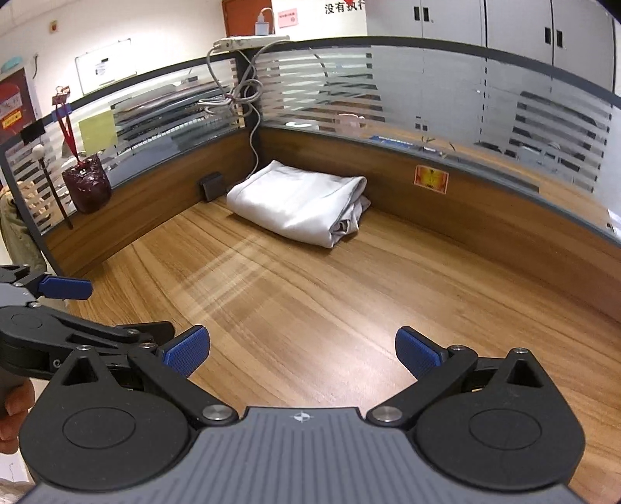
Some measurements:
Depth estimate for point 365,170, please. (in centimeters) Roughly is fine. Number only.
54

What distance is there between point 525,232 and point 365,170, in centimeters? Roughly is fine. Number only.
32

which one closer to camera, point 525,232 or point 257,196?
point 525,232

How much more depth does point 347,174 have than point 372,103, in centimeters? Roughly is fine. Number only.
11

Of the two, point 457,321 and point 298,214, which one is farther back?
point 298,214

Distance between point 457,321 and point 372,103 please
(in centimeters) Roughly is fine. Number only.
40

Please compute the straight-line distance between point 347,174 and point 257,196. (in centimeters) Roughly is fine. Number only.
19

